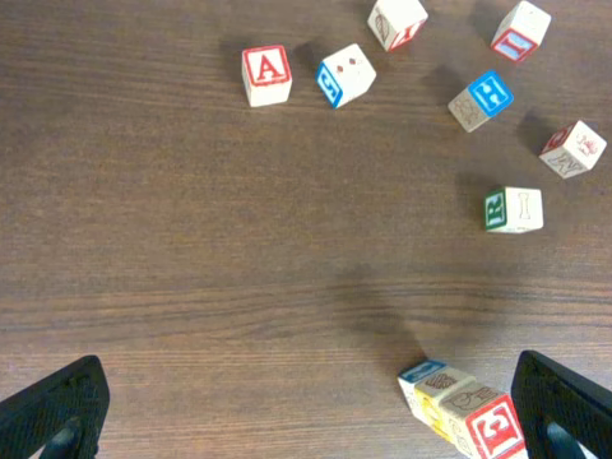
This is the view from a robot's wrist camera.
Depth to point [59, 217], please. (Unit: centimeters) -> Approximately 28.7 cm.
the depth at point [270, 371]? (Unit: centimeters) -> That's 29.1 cm.
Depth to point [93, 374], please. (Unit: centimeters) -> Somewhere near 9.1 cm.
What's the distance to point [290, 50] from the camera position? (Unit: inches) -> Somewhere near 13.2 in.
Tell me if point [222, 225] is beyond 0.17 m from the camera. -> Yes.
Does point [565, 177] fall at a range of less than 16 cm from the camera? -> No.
